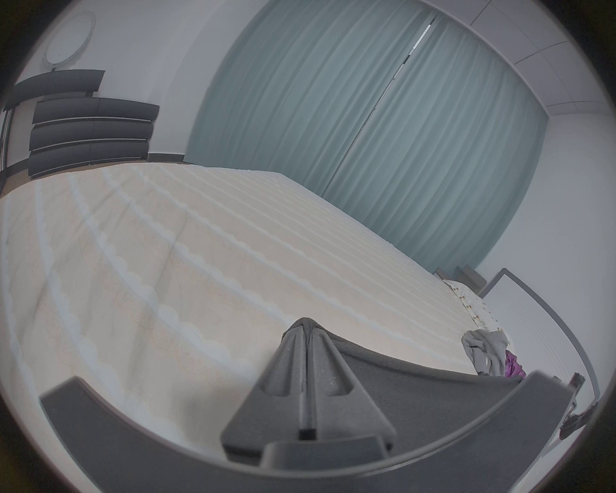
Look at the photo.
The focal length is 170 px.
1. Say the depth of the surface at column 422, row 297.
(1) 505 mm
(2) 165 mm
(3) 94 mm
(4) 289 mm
(1)
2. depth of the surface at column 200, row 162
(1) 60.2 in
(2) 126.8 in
(1)
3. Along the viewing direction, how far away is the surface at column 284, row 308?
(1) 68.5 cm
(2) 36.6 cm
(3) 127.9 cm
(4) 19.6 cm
(4)
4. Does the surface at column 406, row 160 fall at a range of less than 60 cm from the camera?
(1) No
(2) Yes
(1)
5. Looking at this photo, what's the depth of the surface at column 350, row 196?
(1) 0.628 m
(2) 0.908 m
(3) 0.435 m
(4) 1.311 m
(4)
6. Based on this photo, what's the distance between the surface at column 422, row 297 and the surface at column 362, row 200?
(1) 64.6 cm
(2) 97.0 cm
(2)
